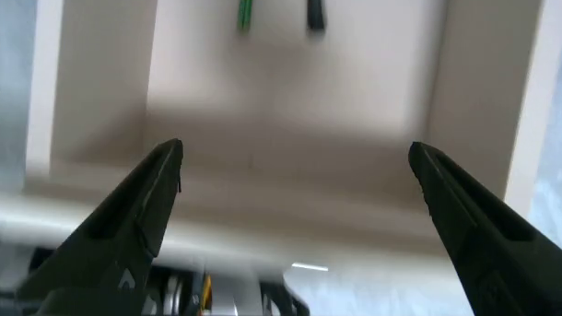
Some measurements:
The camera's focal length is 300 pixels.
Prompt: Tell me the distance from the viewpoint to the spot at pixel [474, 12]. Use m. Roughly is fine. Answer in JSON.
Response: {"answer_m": 0.28}

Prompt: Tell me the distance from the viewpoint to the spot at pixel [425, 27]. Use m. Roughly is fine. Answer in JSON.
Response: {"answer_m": 0.35}

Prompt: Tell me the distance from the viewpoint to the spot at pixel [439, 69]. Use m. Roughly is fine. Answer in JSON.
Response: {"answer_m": 0.33}

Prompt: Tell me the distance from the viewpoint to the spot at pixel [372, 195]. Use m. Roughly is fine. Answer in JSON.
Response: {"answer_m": 0.36}

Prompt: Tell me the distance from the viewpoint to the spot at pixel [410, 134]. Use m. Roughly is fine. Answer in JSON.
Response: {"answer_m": 0.36}

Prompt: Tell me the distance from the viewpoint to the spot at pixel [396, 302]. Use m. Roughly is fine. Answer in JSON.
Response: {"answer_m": 0.76}

